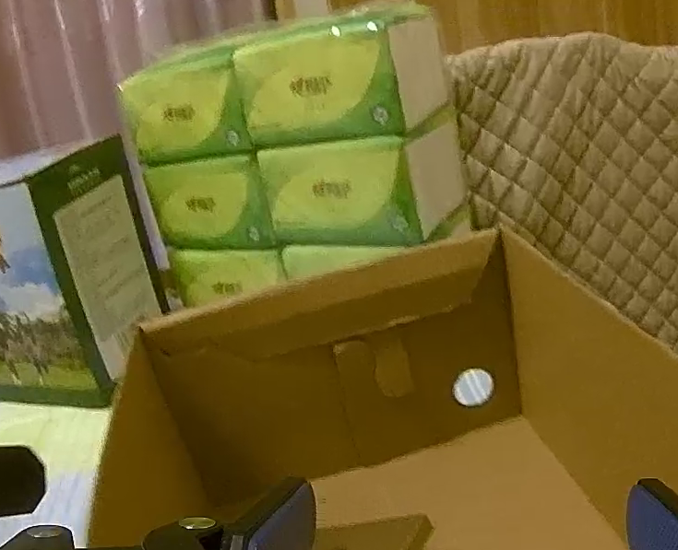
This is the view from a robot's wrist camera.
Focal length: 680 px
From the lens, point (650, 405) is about 249 mm away.
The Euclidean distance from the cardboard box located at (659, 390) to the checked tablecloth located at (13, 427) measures 527 mm.
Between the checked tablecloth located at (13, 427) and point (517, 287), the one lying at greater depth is the checked tablecloth located at (13, 427).
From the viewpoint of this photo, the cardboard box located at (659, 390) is 239 mm away.
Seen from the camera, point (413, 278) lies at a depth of 375 mm.
